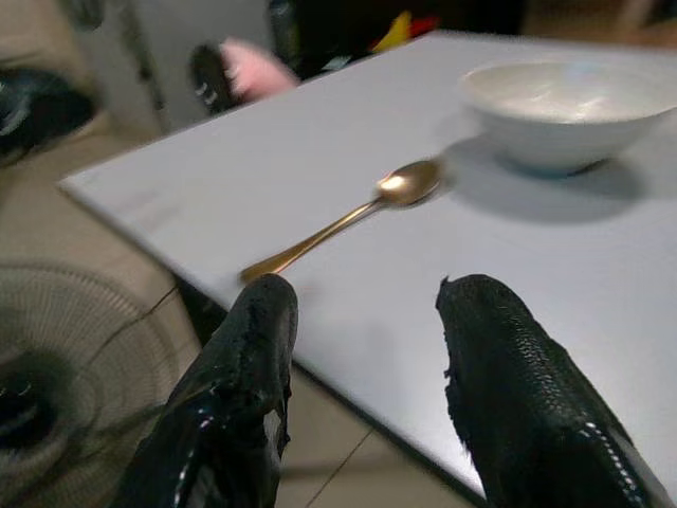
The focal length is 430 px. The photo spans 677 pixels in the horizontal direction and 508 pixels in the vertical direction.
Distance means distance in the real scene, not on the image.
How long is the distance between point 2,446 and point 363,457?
58.3 cm

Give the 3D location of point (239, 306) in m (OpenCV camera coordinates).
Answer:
(-0.019, 0.011, 0.082)

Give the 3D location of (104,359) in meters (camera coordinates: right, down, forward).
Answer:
(-0.376, 0.171, 0.677)

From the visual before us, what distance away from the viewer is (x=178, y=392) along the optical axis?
0.063 metres

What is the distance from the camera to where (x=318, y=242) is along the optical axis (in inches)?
11.48

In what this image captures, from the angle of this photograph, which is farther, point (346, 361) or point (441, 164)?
point (441, 164)

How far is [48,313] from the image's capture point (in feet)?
2.138

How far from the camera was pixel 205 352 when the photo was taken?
68mm

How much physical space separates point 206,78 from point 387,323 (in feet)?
2.328

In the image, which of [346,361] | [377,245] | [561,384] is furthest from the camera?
[377,245]

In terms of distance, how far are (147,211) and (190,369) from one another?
319 millimetres

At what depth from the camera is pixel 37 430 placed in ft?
2.025

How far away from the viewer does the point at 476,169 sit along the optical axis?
351 millimetres

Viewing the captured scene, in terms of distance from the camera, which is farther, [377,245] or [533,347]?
[377,245]

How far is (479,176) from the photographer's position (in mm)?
344

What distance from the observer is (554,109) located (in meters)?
0.374

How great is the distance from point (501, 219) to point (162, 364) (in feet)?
2.119

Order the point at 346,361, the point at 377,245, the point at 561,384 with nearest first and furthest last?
the point at 561,384 → the point at 346,361 → the point at 377,245

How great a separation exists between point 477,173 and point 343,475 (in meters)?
0.688

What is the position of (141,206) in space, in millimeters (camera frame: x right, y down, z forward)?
(-167, -37, 358)

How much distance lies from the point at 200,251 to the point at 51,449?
1.827ft

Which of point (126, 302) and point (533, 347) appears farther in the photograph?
point (126, 302)

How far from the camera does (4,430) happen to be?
23.02 inches
